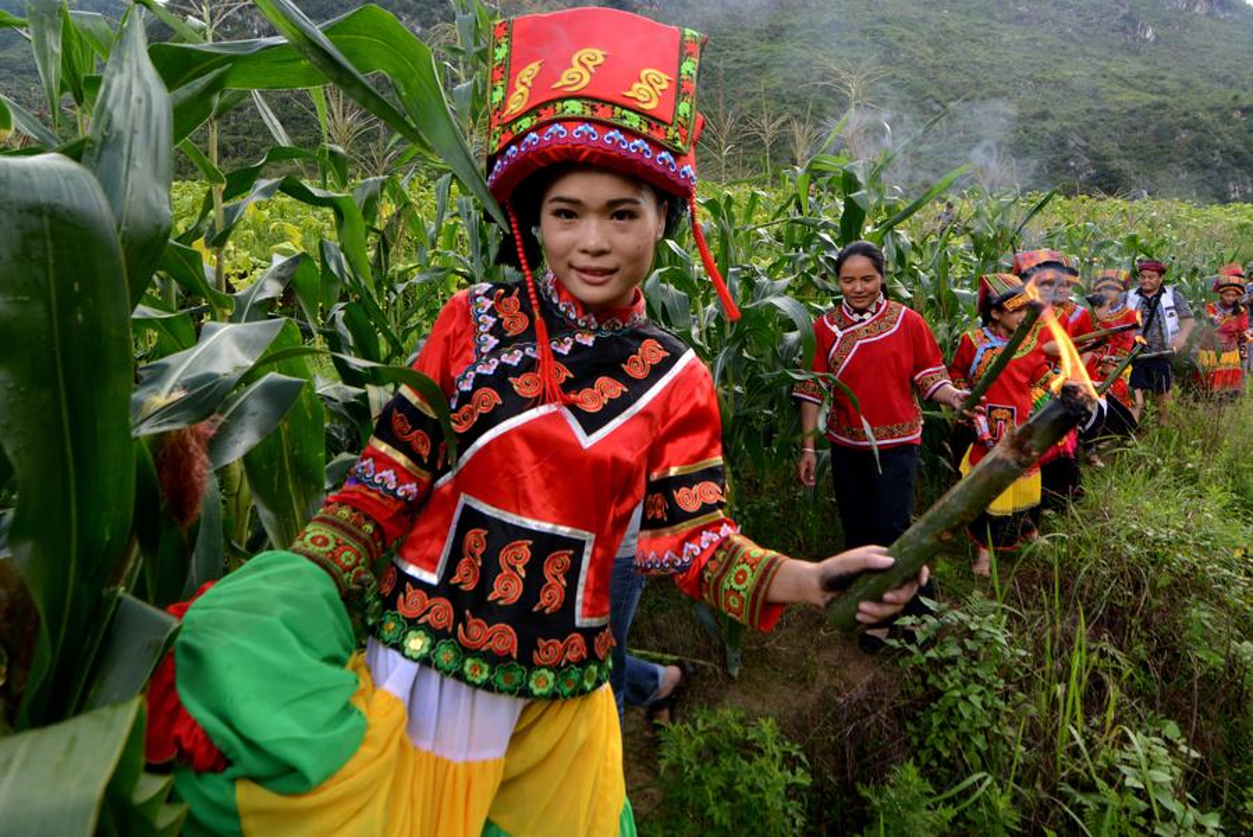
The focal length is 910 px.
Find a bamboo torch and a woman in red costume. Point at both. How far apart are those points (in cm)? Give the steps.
Bamboo torch: at (966, 500), depth ≈ 116.3 cm
Woman in red costume: at (879, 408), depth ≈ 356.7 cm
Offset across the image ≈ 57.5 cm
Depth offset = 356.7 − 116.3 = 240.4 cm
Straight-line distance = √(offset across the image² + depth offset²) = √(57.5² + 240.4²) = 247.2 cm
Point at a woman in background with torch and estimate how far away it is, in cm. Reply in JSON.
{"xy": [1003, 410], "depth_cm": 397.6}
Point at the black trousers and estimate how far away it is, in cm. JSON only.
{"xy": [877, 499], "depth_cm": 358.9}
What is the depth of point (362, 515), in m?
1.644
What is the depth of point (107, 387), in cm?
108.0
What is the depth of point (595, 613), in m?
1.678
